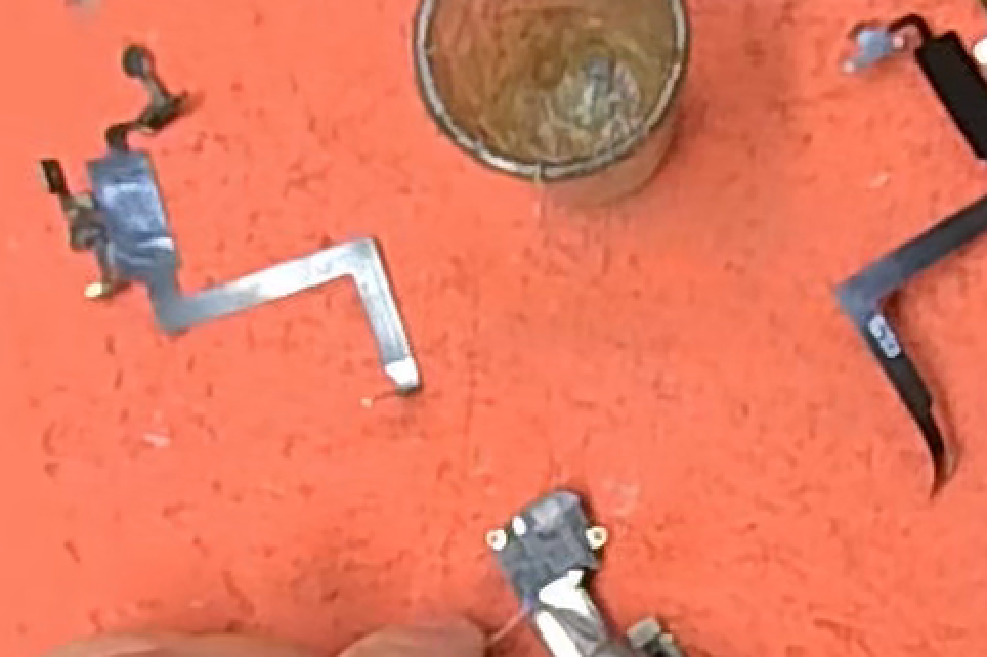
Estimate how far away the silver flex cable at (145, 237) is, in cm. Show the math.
Edge pixels: (105, 132), (415, 395)
Real size ≈ 6.7 cm
Size in the image = √((415 − 105)² + (395 − 132)²) = 407 px
Focal length ≈ 1530 px
Depth = focal length × real size ÷ size in the image = 1530 × 6.7 ÷ 407 = 25.2 cm
